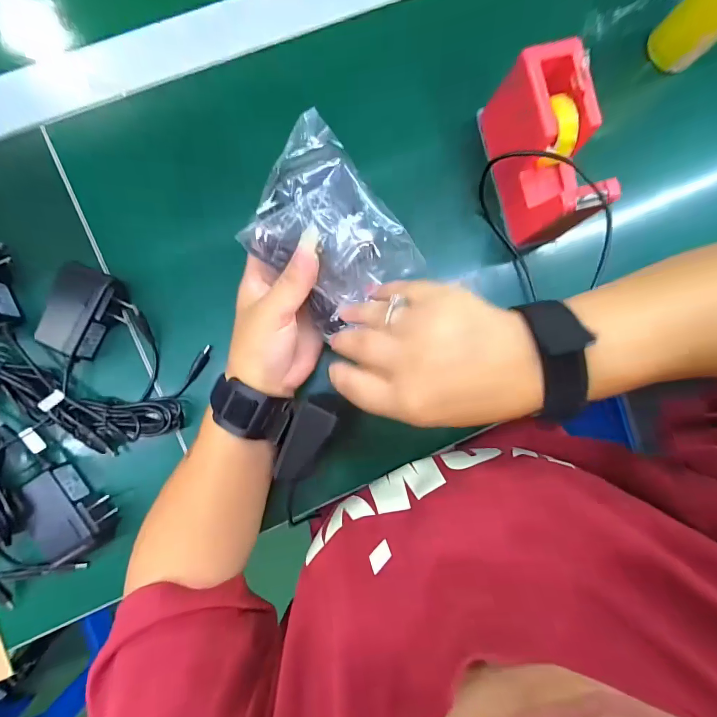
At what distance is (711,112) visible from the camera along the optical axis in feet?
3.847

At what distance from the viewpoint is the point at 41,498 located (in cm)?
28.2

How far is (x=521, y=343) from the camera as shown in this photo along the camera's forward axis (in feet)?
0.656

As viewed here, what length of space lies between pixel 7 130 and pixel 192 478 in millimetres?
353

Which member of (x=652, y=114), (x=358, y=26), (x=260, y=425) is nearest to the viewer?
(x=260, y=425)

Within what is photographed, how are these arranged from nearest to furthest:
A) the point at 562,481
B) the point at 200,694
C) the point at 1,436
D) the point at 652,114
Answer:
the point at 200,694
the point at 562,481
the point at 1,436
the point at 652,114

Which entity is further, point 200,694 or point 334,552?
point 334,552

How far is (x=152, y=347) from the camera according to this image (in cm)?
32.0

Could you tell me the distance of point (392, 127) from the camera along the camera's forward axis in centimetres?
36.6

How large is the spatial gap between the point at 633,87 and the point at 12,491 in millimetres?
1927

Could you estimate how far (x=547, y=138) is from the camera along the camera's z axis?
0.299 metres

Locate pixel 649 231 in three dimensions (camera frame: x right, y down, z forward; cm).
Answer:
(110.9, -48.3, 150.3)

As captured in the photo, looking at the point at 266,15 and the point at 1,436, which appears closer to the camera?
the point at 1,436

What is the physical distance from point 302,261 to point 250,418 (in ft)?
0.361

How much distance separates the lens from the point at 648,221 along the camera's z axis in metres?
1.494

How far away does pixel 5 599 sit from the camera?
0.292 metres

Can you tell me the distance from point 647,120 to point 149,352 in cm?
177.3

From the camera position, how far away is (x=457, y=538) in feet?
0.761

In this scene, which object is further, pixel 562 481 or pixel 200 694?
pixel 562 481

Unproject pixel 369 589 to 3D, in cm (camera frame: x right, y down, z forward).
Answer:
(0.6, 13.3, 21.1)

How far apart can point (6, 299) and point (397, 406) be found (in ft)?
1.086

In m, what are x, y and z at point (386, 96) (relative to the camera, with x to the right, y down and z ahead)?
(0.025, -0.240, 0.359)

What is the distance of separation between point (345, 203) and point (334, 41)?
21.5 centimetres
